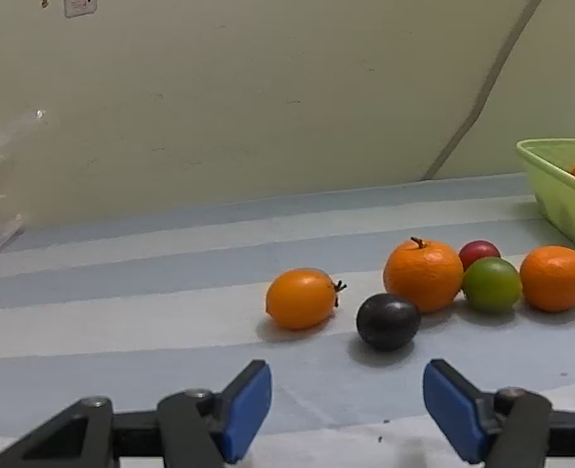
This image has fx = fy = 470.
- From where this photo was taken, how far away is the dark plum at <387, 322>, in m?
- Looks like 0.204 metres.
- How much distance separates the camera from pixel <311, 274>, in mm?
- It's about 236 millimetres away.
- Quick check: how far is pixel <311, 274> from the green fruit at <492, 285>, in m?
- Around 0.092 metres, point to point.
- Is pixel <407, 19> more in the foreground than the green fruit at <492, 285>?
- no
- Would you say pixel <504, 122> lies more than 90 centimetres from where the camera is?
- no
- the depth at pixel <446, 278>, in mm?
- 223 millimetres.
